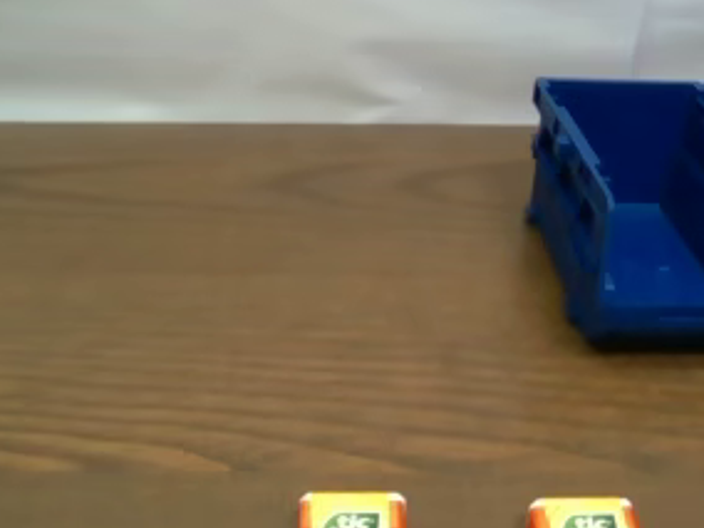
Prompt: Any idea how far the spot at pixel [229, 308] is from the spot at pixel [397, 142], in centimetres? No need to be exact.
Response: 23 cm

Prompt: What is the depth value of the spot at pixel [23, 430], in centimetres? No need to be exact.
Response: I'd say 34 cm.

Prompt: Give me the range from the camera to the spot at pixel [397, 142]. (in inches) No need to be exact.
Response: Its depth is about 23 in.

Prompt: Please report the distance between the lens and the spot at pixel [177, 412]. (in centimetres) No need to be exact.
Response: Somewhere near 35 cm.

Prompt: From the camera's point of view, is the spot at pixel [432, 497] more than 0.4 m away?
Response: no

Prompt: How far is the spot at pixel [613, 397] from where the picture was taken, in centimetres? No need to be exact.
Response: Approximately 37 cm.

